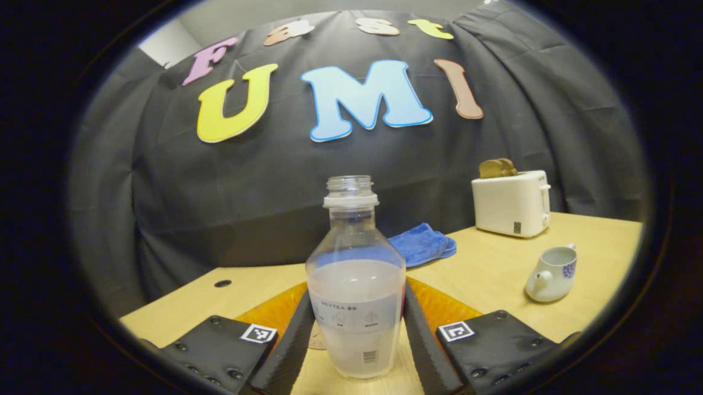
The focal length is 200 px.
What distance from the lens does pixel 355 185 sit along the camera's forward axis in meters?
0.116

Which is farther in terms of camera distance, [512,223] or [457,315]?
[512,223]

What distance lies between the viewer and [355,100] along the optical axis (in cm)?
54.3

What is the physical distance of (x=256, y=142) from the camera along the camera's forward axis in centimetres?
54.6

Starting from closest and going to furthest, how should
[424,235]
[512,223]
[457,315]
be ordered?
[457,315], [512,223], [424,235]

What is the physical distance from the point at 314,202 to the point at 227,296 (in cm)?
40.3

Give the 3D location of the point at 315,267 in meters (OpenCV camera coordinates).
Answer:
(-0.022, 0.048, 0.108)

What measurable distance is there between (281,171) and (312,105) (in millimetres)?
258

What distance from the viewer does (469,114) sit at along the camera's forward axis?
1.842 feet

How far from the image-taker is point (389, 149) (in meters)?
0.554

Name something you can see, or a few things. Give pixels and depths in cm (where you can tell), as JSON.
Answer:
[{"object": "uncapped clear water bottle", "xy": [356, 313]}, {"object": "wooden table", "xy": [498, 277], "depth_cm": 25.8}, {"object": "pale round coaster", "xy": [317, 339]}, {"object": "white teapot", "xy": [552, 274]}]

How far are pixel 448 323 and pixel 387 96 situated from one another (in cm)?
65.6

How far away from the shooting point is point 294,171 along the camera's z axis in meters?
0.553

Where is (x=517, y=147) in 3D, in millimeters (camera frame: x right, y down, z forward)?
(714, -244, 581)

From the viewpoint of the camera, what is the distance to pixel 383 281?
0.320ft

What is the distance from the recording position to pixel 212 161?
1.784 feet

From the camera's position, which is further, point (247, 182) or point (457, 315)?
point (247, 182)

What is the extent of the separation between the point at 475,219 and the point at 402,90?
0.567 metres
